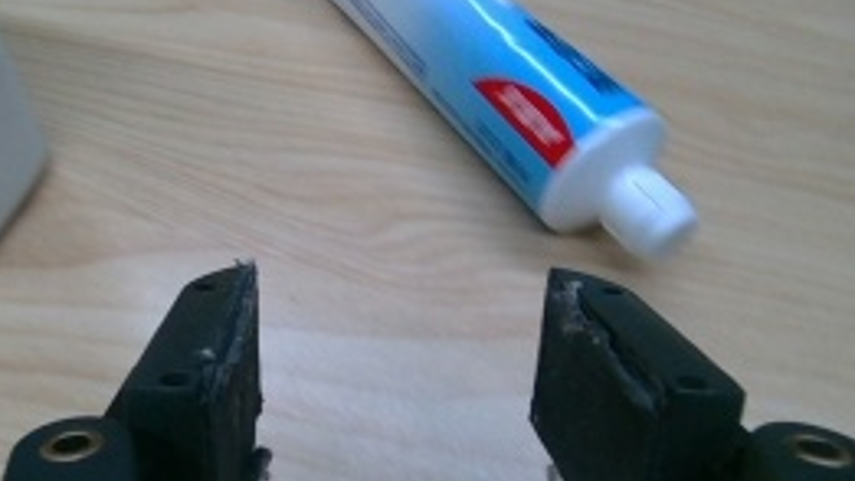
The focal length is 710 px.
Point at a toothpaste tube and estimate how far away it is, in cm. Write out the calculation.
Position in the image: (470, 70)
Edges: (428, 100), (520, 7)
Span in the image = √((520 − 428)² + (100 − 7)²) = 131 px
Real span ≈ 3.5 cm
Distance = focal length × real span / span in the image = 710 × 3.5 / 131 = 19.0 cm
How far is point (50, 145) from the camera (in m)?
0.217
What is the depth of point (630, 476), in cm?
7.8
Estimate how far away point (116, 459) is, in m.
0.067
